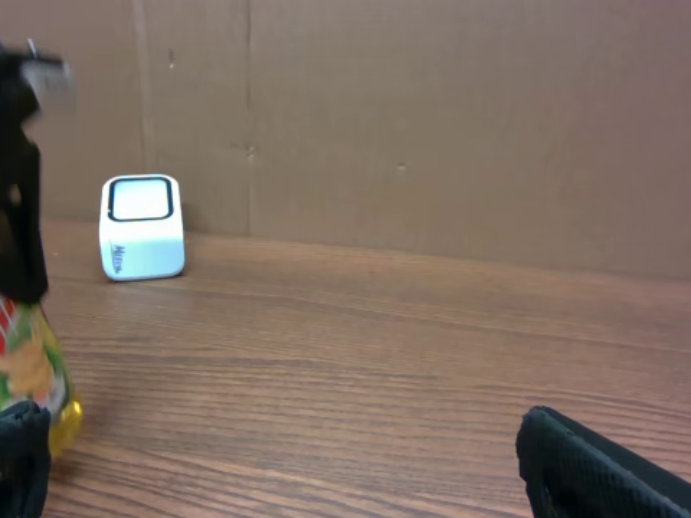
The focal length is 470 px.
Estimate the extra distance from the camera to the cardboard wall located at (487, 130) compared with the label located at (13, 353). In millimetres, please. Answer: 361
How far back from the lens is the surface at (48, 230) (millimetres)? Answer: 605
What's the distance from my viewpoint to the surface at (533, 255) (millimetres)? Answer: 631
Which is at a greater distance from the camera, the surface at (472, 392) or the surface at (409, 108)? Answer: surface at (409, 108)
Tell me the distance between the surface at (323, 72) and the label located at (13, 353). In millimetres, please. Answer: 456
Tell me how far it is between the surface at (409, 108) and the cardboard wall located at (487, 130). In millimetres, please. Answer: 95
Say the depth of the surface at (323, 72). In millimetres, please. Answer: 553
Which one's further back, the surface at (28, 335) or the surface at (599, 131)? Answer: surface at (599, 131)
